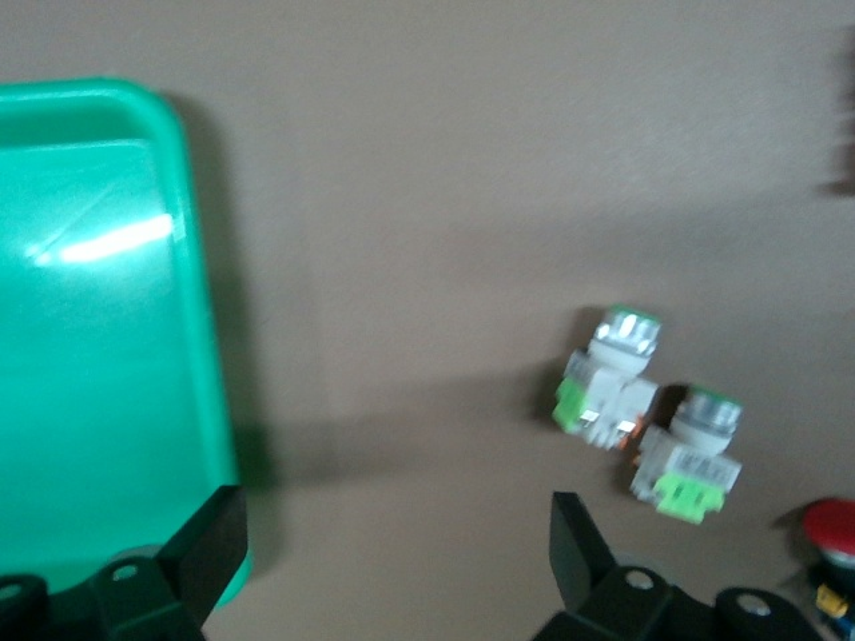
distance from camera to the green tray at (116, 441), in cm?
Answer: 26.3 cm
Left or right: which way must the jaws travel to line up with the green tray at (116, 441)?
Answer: left
